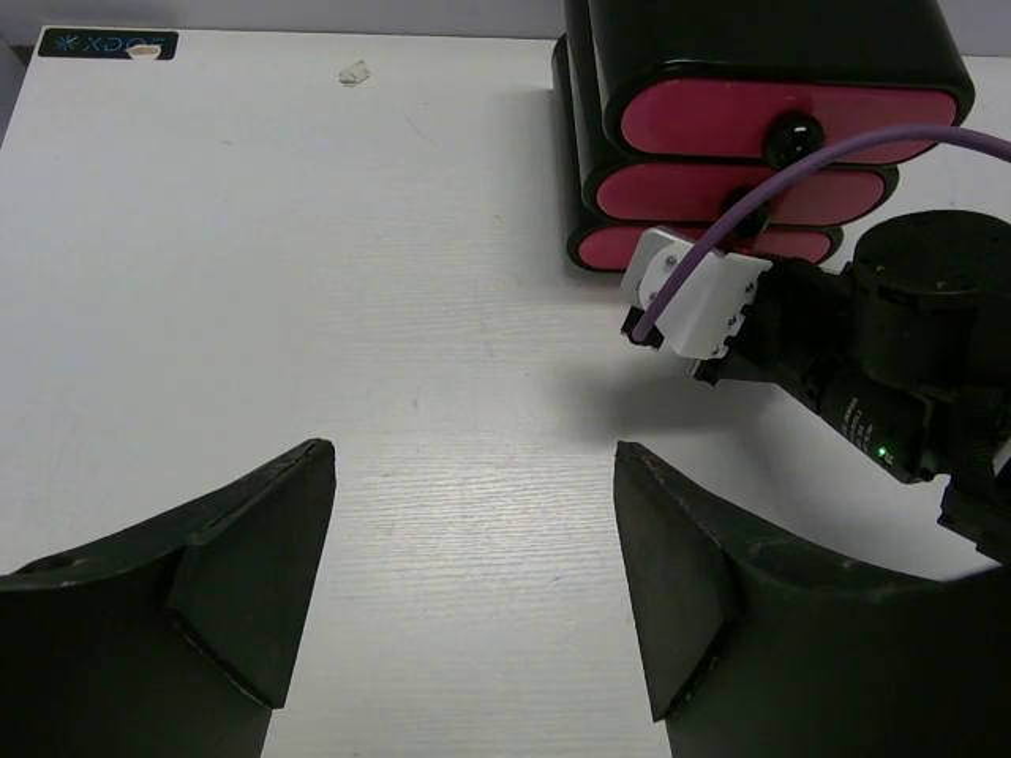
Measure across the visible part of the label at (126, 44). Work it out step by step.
Actual span ≈ 11.2 cm
Opposite edges: (40, 42), (176, 46)
Span in the image = √((176 − 40)² + (46 − 42)²) = 136 px
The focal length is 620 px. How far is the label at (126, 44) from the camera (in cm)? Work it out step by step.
Depth = focal length × actual span ÷ span in the image = 620 × 11.2 ÷ 136 = 51.1 cm
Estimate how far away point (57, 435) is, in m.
0.39
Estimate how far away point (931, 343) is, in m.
0.24
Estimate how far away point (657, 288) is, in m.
0.31
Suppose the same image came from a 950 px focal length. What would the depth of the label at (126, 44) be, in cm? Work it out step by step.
Depth = focal length × actual span ÷ span in the image = 950 × 11.2 ÷ 136 = 78.2 cm
